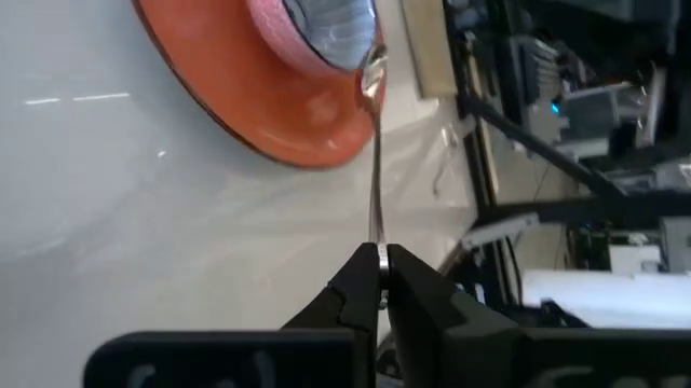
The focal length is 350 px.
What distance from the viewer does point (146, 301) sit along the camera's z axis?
0.665 feet

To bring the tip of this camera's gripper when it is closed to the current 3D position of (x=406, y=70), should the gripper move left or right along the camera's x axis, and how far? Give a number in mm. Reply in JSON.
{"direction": "right", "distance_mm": 72}

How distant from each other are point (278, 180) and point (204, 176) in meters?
0.066

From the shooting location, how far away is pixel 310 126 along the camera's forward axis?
1.001ft

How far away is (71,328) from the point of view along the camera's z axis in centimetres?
17.4

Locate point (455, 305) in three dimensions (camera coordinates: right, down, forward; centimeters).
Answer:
(2.0, 2.1, 6.6)

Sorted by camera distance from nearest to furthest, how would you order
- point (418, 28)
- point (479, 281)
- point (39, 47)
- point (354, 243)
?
point (39, 47)
point (354, 243)
point (418, 28)
point (479, 281)

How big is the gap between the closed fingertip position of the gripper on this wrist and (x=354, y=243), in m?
0.262

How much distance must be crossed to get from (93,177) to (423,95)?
1.462 ft

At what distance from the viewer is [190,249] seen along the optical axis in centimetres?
22.7

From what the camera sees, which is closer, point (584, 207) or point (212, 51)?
point (212, 51)

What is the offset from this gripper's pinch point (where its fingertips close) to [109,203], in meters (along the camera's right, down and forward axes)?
(-0.142, -0.016, 0.082)

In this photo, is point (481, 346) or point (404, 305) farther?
point (404, 305)

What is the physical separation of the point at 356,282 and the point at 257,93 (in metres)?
0.228

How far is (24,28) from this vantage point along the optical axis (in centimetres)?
16.8

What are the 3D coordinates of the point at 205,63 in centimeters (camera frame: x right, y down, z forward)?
(-9.4, -8.9, 22.9)

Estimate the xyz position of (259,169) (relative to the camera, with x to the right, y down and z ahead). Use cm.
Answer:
(-7.0, -2.2, 27.8)

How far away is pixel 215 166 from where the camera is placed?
246mm

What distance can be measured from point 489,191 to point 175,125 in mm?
602

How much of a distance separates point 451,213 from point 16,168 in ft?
1.768

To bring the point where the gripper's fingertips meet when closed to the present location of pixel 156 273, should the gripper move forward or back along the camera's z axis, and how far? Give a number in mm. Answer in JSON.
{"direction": "forward", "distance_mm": 99}

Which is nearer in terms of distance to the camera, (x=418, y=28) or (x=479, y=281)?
(x=418, y=28)

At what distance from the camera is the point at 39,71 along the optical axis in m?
0.171

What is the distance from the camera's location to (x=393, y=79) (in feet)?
1.510

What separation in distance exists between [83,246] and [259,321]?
0.431 ft

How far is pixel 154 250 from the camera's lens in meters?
0.209

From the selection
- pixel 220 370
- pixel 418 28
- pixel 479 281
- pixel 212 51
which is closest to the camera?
pixel 220 370
